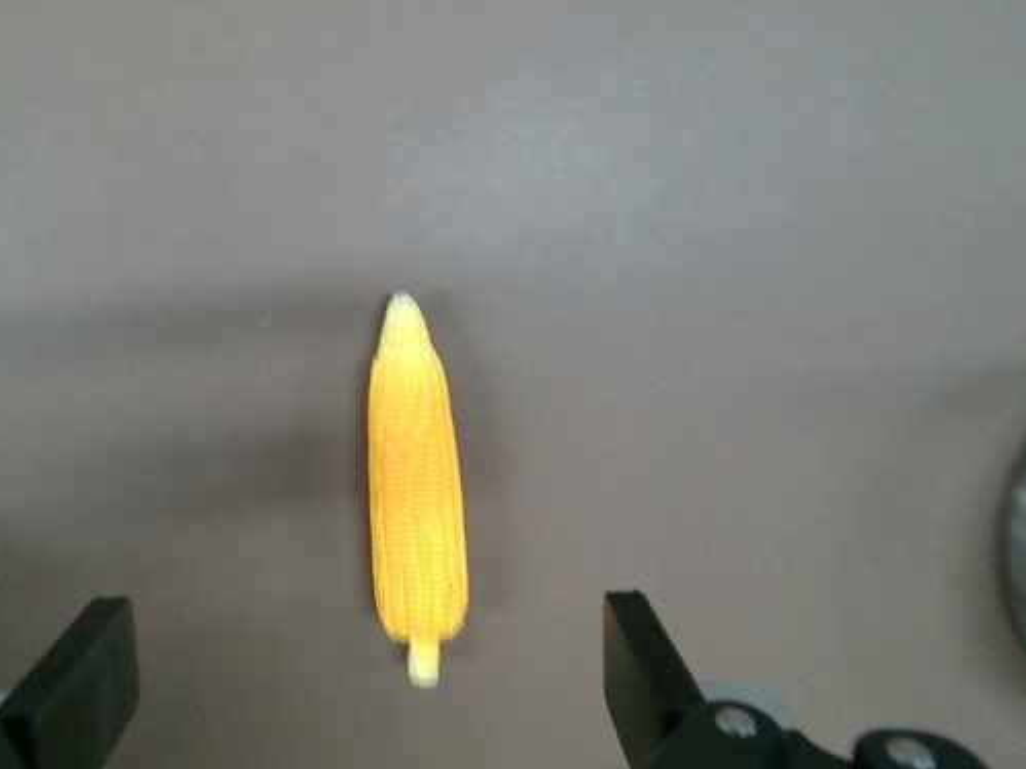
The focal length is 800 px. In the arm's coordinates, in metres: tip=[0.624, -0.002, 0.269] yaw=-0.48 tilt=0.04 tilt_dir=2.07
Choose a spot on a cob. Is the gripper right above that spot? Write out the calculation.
Cob: at (420, 500)
Going straight down, the gripper lands at: (415, 394)
Gap right in the image ≈ 0.002 m
Gap up in the image ≈ -0.053 m
Image right, in the arm's axes = (cos(yaw), sin(yaw)) = (cos(-0.48), sin(-0.48)) = (0.887, -0.462)
Image up, in the arm's axes = (-sin(yaw), cos(yaw)) = (0.462, 0.887)
Move = gap right × image right + gap up × image up = 0.002 × (0.887, -0.462) + (-0.053) × (0.462, 0.887) = (-0.023, -0.048) m
Target = tip + move = (0.624, -0.002) + (-0.023, -0.048) = (0.601, -0.050) m
Distance to move = √((-0.023)² + (-0.048)²) = 0.053 m
Lined up (within 0.02 m)? 0.053 ≥ 0.02, so no
